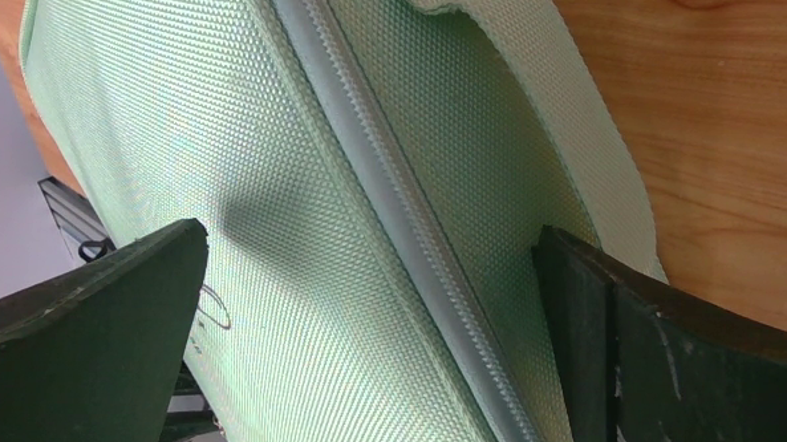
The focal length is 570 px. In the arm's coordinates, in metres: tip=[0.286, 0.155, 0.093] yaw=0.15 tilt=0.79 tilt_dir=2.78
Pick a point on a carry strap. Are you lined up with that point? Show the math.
Carry strap: pixel (551, 90)
Spot straight below the gripper: (368, 235)
Error right in the image ≈ 0.031 m
Error up in the image ≈ 0.040 m
Image right, in the arm's axes = (cos(yaw), sin(yaw)) = (cos(0.15), sin(0.15)) = (0.989, 0.149)
Image up, in the arm's axes = (-sin(yaw), cos(yaw)) = (-0.149, 0.989)
Move = error right * image right + error up * image up = 0.031 * (0.989, 0.149) + 0.040 * (-0.149, 0.989) = (0.025, 0.044) m
Target = tip + move = (0.286, 0.155) + (0.025, 0.044) = (0.311, 0.199) m
Distance to move = sqrt(0.025^2 + 0.044^2) = 0.051 m
Lined up (within 0.02 m)? 0.051 >= 0.02, so no
